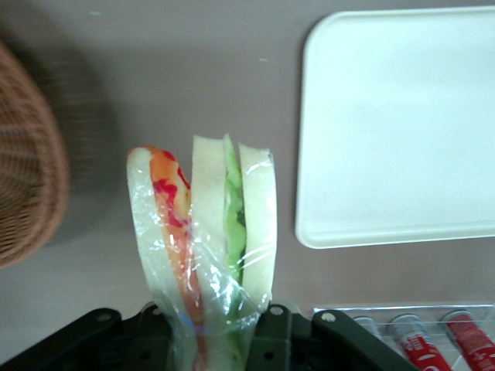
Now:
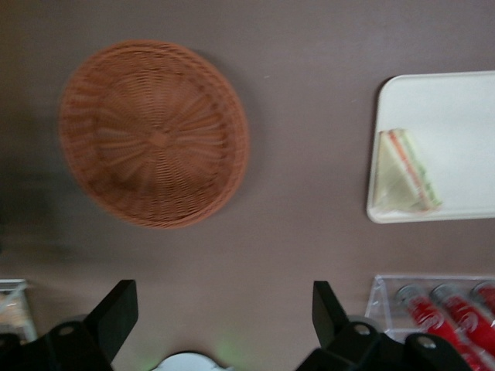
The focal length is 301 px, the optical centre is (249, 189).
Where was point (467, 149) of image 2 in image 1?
[449, 142]
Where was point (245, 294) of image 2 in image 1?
hidden
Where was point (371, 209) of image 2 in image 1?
[302, 232]
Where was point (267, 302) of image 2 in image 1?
hidden
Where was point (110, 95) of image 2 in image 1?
out of view
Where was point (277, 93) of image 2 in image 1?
[121, 46]
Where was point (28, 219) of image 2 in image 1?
out of view
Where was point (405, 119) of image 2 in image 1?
[352, 94]
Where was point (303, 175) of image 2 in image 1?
hidden
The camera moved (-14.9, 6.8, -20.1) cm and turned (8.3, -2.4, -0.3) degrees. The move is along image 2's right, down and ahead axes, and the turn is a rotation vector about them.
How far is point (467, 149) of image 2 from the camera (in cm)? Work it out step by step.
Match in image 1: (449, 142)
Lens distortion: small
With the camera's turn undone = (449, 142) rotated by (-8.3, 2.4, 0.3) degrees = (465, 186)
Shift in y = 186 − 149 = 37 px
Pixels from centre = 186 − 189 = -3 px
Depth = (focal length × move down − pixels from centre × move ahead) / shift = (301 × 6.8 − (-3) × (-20.1)) / 37 = (2046.8 − 60.3) / 37 = 1986.5 / 37 = 53.7 cm
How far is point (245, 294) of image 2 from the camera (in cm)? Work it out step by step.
Match in image 1: hidden, so can't triangulate
Depth ≈ 64.2 cm
